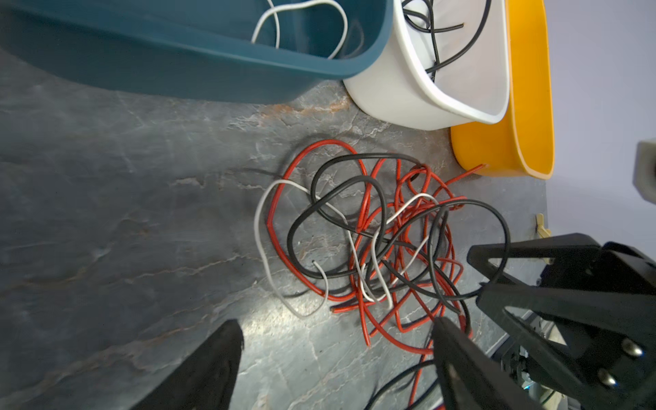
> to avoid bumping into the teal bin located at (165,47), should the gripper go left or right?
Right.
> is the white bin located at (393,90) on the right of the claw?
Yes.
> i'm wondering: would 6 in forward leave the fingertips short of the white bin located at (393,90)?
No.
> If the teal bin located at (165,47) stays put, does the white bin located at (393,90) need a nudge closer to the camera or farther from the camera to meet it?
Closer.
